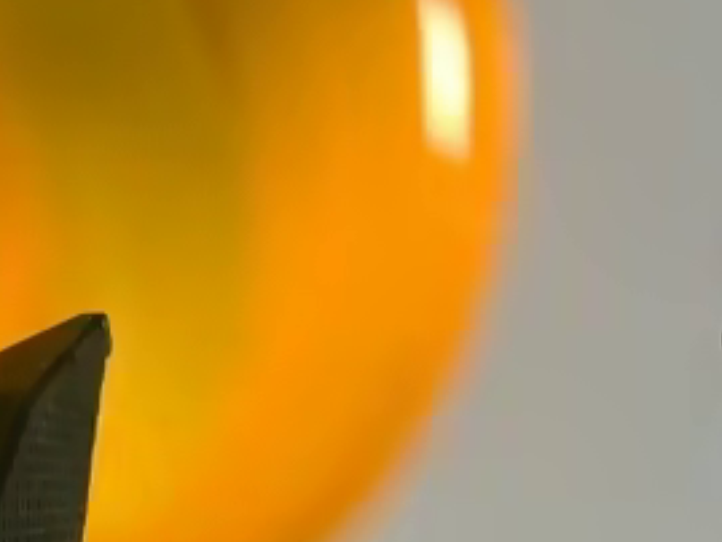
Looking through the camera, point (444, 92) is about 229 millimetres away.
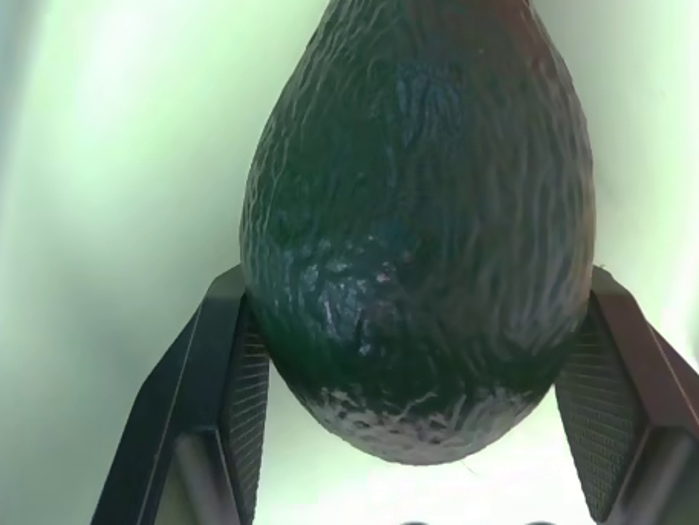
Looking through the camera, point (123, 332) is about 145 millimetres away.
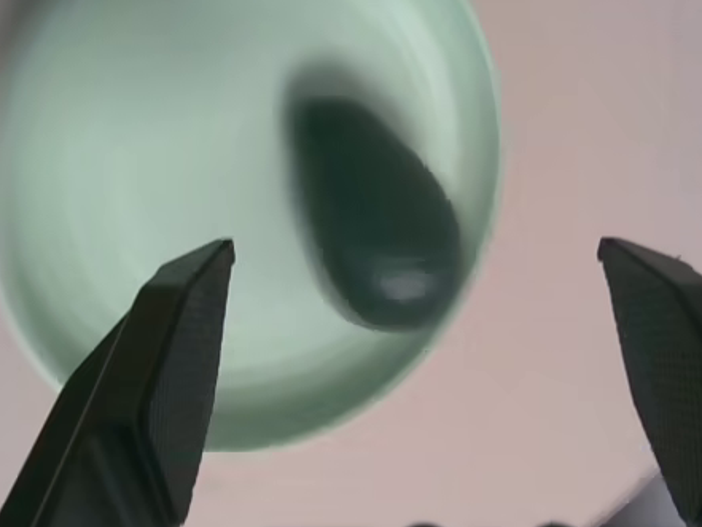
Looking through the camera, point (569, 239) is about 286 millimetres away.
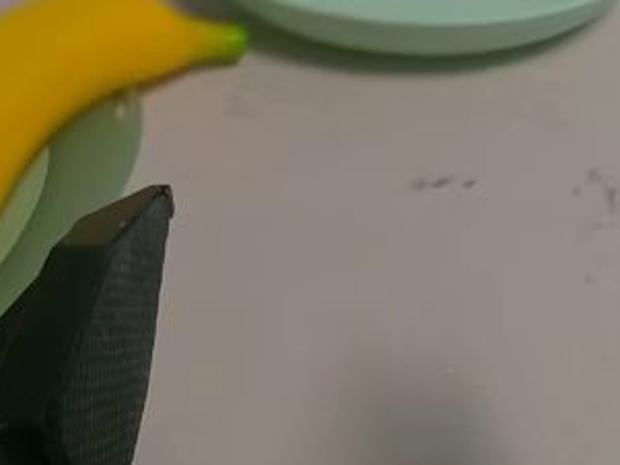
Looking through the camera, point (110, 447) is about 100 millimetres away.
